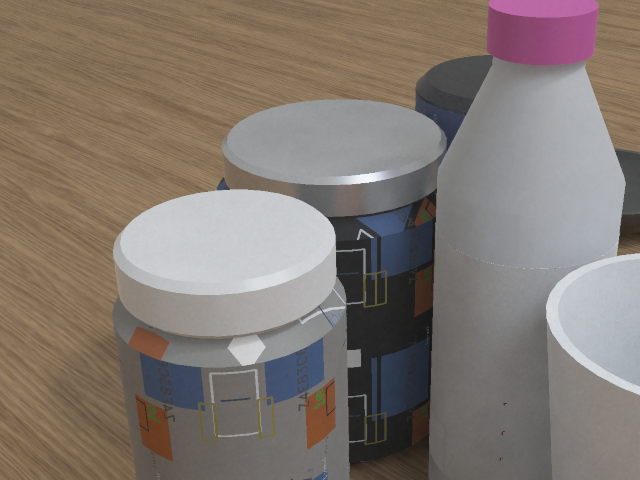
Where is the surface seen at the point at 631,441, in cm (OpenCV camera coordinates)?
(7.2, 4.7, 22.4)

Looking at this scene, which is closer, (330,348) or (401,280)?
(330,348)

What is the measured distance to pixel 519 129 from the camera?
0.268 m

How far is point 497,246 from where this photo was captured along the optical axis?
0.276 meters

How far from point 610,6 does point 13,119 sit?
58.2cm

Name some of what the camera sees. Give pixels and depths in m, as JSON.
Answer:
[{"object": "bottle", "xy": [515, 238], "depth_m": 0.273}]

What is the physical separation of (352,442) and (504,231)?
0.111 meters

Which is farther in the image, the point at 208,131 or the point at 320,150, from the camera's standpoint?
the point at 208,131

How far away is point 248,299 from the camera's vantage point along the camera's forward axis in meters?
0.219

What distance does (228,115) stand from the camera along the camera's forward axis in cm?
69.8

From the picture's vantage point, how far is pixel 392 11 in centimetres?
95.5

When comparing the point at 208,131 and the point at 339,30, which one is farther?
the point at 339,30

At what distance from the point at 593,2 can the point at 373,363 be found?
137mm

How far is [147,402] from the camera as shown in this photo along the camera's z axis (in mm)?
236

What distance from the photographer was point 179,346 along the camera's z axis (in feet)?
0.741

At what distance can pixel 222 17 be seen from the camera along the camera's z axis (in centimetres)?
95.3

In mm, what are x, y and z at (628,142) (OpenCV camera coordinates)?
(201, -64, 630)

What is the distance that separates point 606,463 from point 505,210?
0.074 m
